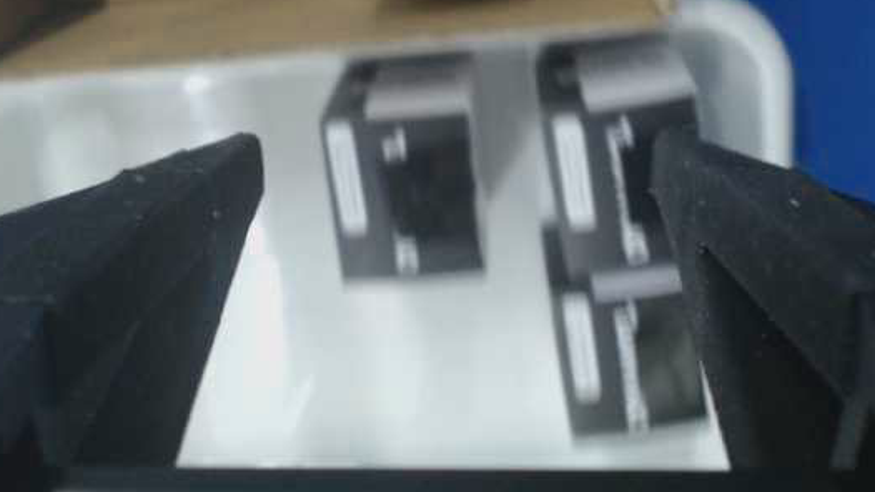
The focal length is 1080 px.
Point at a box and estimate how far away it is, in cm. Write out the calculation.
Location: (401, 137)
Edge pixels: (328, 173), (474, 163)
Size in the image = sqrt((474 - 328)**2 + (173 - 163)**2) = 146 px
Real size ~ 4.6 cm
Distance = focal length * real size / size in the image = 1080 * 4.6 / 146 = 34.0 cm
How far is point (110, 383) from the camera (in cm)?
12.3
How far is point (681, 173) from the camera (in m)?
0.143
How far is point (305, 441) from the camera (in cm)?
44.9
